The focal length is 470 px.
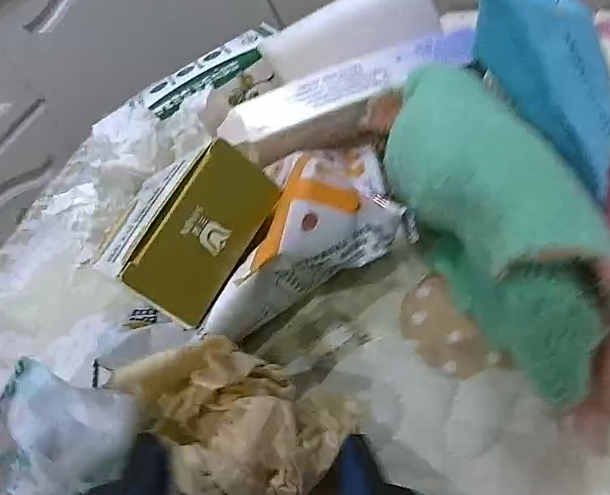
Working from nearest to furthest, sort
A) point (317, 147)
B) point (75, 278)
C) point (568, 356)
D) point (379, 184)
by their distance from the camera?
point (568, 356) → point (379, 184) → point (317, 147) → point (75, 278)

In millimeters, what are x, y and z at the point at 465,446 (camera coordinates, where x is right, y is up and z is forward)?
(45, -51, 115)

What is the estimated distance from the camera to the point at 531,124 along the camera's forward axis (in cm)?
14.3

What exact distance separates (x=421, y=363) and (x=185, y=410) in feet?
0.234

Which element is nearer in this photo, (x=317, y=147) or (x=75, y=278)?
(x=317, y=147)

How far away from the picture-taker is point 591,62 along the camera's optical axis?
0.133m

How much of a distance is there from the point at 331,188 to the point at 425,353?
0.056m

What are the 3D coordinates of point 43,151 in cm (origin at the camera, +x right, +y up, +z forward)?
(-44.9, 18.6, 73.7)

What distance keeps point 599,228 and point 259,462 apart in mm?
91

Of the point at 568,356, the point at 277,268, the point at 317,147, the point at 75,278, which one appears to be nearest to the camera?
the point at 568,356

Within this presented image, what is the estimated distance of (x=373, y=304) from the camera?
6.24 inches

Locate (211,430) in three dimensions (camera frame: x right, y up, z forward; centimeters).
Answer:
(-2.1, -4.3, 10.3)

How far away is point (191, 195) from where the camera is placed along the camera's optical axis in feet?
0.416

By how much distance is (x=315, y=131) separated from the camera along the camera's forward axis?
186mm

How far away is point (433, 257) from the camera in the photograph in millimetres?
151

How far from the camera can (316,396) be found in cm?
13.9

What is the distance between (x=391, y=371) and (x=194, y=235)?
0.231 feet

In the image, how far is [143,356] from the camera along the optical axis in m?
0.129

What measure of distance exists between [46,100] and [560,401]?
2.888 ft

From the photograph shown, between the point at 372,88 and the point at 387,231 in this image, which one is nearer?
the point at 387,231

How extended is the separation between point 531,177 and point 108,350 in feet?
0.404

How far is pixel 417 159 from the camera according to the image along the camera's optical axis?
0.129 meters

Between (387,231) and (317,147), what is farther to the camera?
(317,147)
